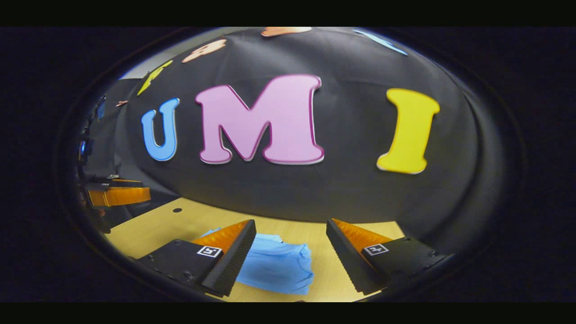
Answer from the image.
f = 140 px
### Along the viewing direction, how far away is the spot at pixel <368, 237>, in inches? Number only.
3.4

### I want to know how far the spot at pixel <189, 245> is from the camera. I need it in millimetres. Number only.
63

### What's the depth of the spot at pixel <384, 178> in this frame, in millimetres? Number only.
321

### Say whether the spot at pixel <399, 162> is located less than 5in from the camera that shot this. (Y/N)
N.

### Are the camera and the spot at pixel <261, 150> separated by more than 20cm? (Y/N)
Y.

